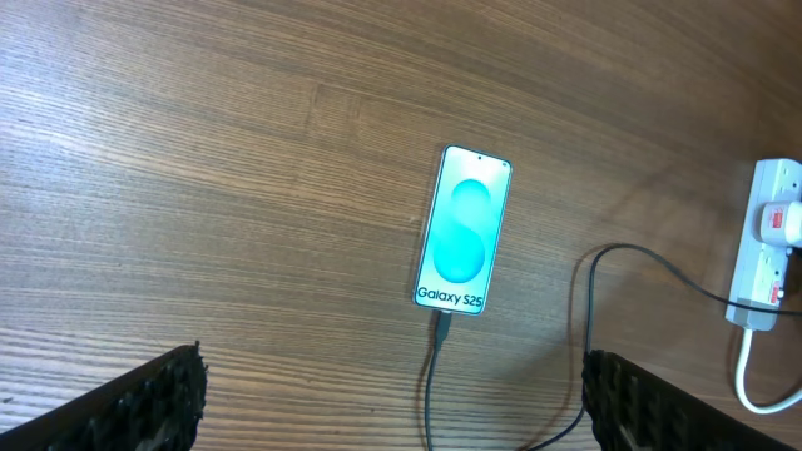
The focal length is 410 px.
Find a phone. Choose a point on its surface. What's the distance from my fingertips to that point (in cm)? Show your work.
Where the fingertips would meet: pixel (397, 370), depth: about 9.5 cm
Phone: pixel (471, 188), depth: about 36.9 cm
Forward = object depth - fingertip depth = 36.9 - 9.5 = 27.4 cm
Right of the fingertips: about 6.4 cm
Down from the fingertips: about -6.8 cm
Straight-line distance = sqrt(forward^2 + right^2 + down^2) = sqrt(27.4^2 + 6.4^2 + (-6.8)^2) = 28.9 cm
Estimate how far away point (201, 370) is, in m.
0.097
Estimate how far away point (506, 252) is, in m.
0.393
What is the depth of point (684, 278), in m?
0.469
